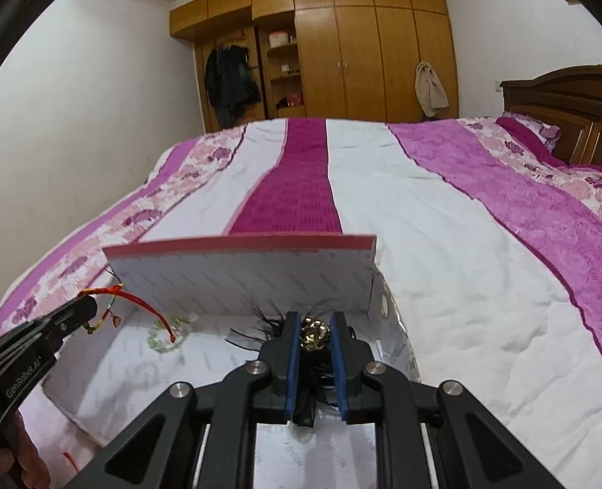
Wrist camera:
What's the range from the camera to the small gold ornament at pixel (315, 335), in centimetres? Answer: It's about 12 centimetres away.
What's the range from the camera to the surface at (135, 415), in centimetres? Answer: It's about 14 centimetres away.
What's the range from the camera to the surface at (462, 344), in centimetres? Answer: It's about 16 centimetres away.
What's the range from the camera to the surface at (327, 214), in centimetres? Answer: It's about 42 centimetres away.
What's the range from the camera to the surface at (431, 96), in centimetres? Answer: It's about 191 centimetres away.
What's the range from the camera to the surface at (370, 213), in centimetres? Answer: It's about 40 centimetres away.
